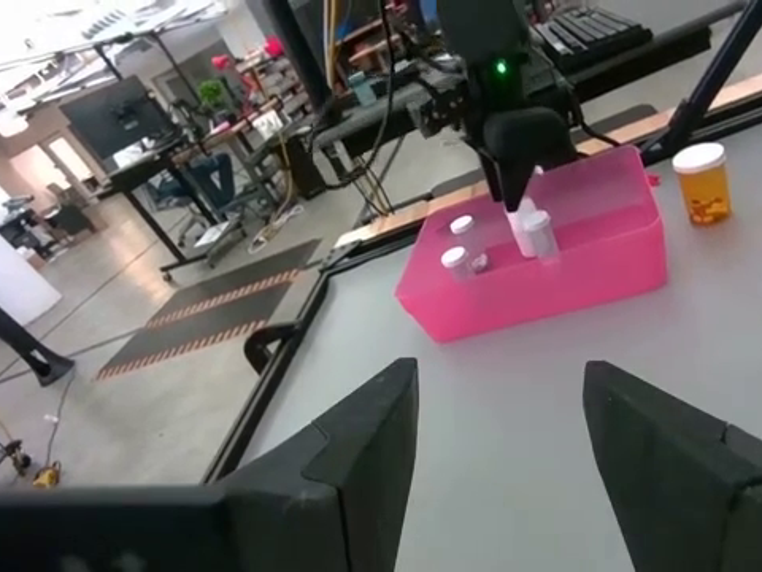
**Question:** Do your fingertips sit right of the pink bin at pixel (608,267)? Return JSON.
**Answer:** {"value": false}

**Question:** Given the location of the pink bin at pixel (608,267), what camera-frame translation (left/right, up/down, forward/back) would bring the white cap at pixel (697,158) to it? Use inches. Round it. Positive means left and down and forward. Return JSON.
**Answer:** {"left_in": 4, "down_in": 4, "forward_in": -1}

